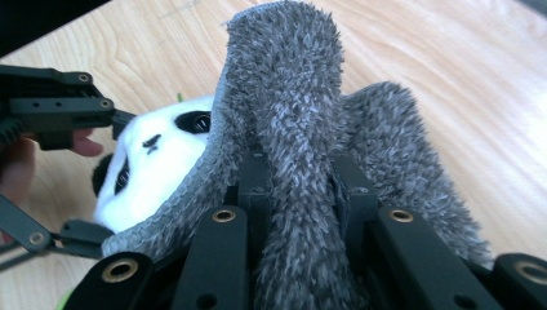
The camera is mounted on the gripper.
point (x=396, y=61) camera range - 25.8cm
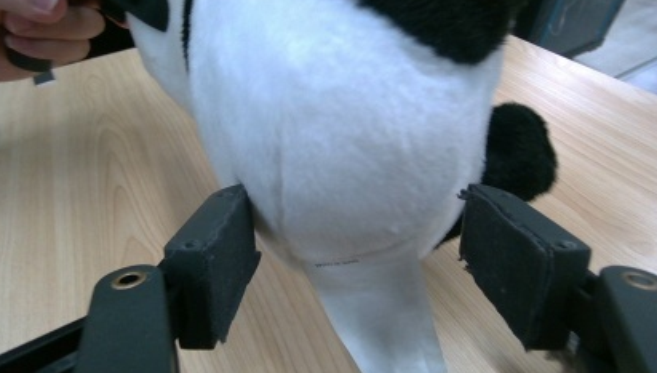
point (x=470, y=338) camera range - 18.4cm
